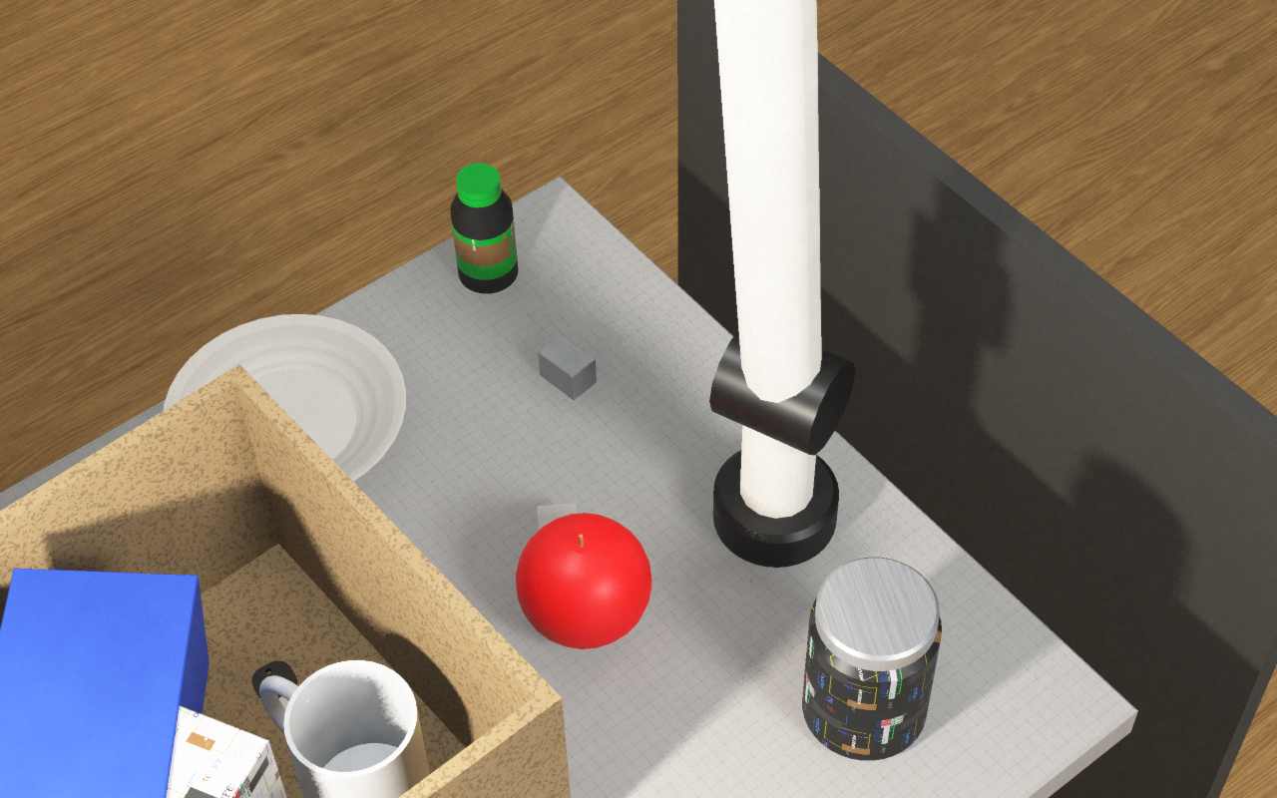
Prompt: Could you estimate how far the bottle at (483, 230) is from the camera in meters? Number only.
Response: 1.43

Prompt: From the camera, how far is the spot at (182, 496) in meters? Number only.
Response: 1.24

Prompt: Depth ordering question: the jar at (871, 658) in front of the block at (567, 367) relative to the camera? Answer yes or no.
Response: yes

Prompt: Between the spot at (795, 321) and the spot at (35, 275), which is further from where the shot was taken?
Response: spot at (35, 275)

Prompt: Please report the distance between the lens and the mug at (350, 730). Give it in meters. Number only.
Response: 1.23

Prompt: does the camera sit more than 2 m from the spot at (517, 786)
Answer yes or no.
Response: no

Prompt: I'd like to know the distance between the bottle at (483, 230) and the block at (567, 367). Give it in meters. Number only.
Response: 0.11

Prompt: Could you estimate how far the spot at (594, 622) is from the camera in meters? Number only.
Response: 1.24

